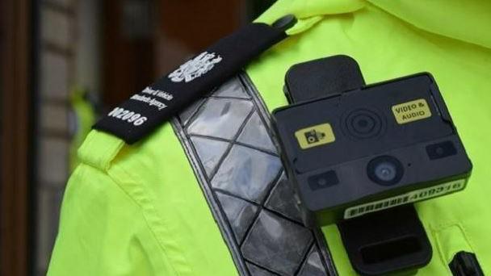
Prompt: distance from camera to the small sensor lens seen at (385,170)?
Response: It's about 71.6 cm away.

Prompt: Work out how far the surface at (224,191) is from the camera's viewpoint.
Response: 74.6 cm.

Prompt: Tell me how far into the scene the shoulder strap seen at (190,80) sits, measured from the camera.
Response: 79.5 cm or so.

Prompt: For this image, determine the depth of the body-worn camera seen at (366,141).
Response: The depth is 72.7 cm.

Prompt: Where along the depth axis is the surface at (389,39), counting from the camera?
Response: 79.7 cm.

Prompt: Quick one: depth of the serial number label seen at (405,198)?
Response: The camera is 72.1 cm from the serial number label seen at (405,198).

